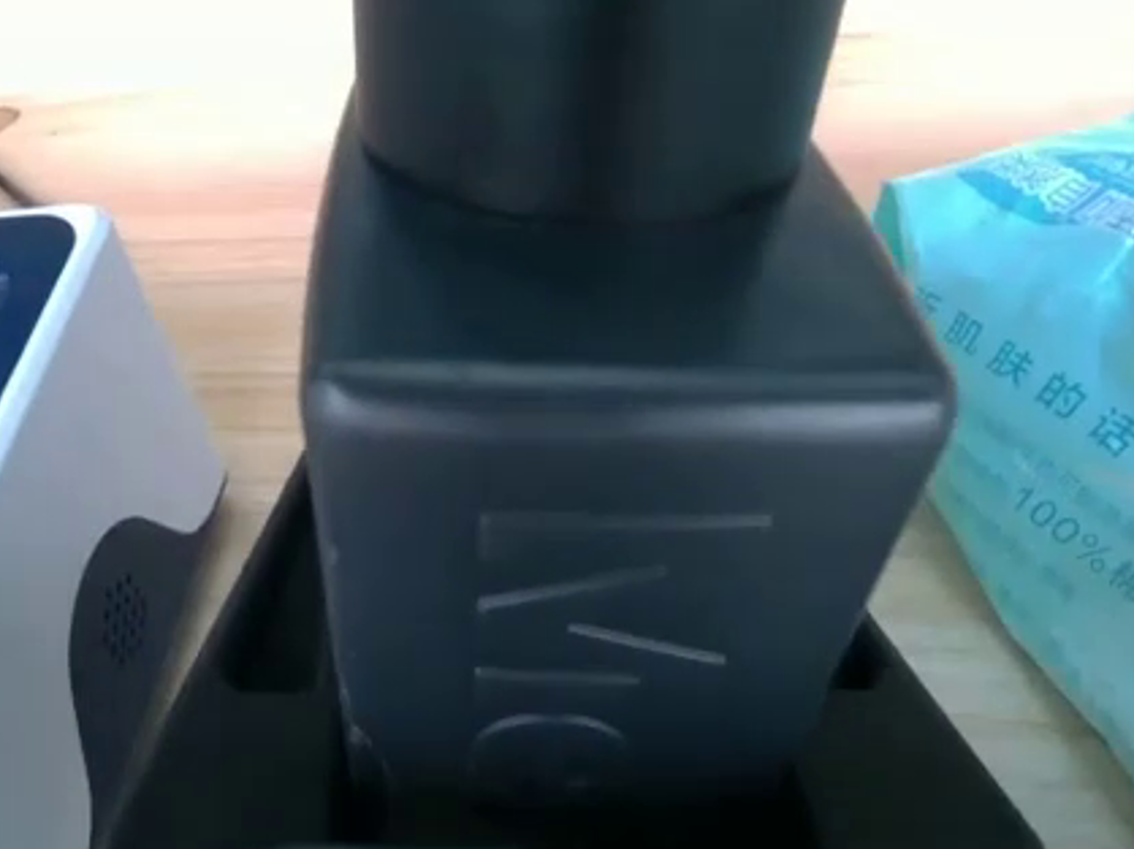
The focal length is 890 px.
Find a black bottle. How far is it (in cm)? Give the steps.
Pixel: (630, 383)
Edge pixels: (305, 389), (950, 389)
Apparent size = 950 − 305 = 645 px
Actual size ≈ 3.7 cm
Distance = focal length × actual size ÷ apparent size = 890 × 3.7 ÷ 645 = 5.1 cm
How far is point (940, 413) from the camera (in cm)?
5.0
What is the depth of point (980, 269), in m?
0.140
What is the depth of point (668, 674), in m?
0.064
